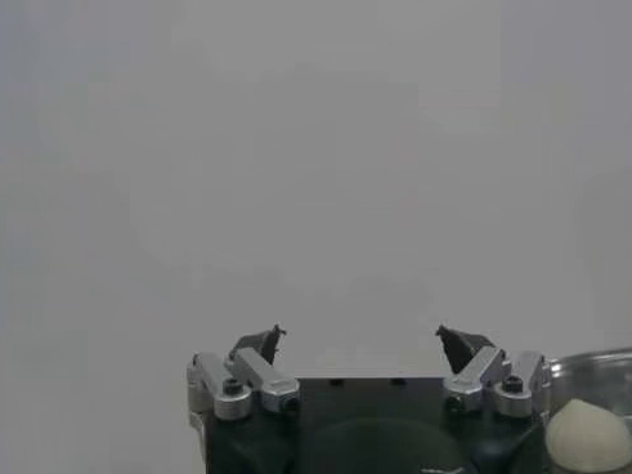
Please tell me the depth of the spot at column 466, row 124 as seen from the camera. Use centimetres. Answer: 52.9
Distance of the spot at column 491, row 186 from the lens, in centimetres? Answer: 53.1
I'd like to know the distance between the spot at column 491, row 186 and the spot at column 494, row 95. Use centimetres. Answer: 11.4
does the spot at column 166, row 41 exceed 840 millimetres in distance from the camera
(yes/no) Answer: No
